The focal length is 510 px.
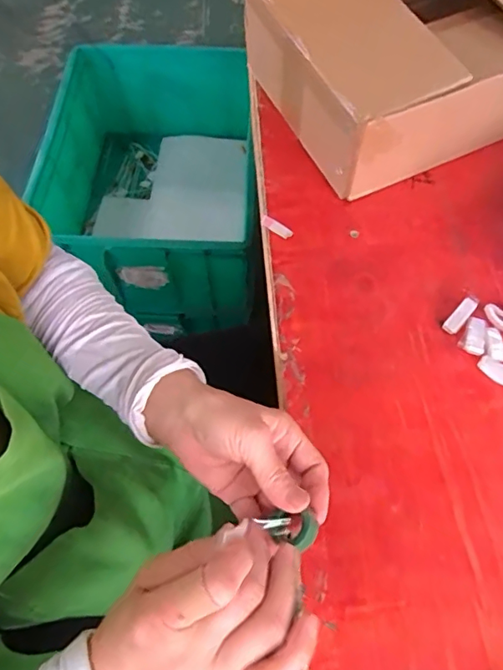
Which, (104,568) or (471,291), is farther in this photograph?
(471,291)

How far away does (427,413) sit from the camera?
0.45 m

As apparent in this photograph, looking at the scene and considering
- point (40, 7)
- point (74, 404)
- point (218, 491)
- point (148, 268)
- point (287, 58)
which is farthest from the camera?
point (40, 7)

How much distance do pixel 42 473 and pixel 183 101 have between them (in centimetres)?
108.2

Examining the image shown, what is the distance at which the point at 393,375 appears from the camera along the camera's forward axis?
46.9cm

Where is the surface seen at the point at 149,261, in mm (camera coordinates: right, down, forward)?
(-180, -130, 902)

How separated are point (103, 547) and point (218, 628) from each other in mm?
198

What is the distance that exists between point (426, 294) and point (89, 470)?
35.9 cm

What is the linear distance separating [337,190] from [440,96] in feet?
0.44

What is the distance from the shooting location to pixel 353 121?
474mm

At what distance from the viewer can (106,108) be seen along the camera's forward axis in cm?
124.1

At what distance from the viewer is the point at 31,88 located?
5.559ft

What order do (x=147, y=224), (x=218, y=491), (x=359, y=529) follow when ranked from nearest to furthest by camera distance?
1. (x=218, y=491)
2. (x=359, y=529)
3. (x=147, y=224)

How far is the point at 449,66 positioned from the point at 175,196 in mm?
803

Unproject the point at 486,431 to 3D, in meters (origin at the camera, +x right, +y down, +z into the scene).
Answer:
(0.205, 0.084, 0.446)

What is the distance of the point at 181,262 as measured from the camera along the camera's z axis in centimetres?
91.9

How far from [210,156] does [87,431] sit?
95.6 centimetres

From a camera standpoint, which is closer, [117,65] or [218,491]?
[218,491]

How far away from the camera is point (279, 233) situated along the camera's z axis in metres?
0.55

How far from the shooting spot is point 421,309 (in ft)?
1.65

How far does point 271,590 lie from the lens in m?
0.28

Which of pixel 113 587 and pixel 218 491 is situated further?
pixel 113 587

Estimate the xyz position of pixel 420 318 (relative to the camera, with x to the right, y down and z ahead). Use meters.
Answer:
(0.164, -0.016, 0.496)
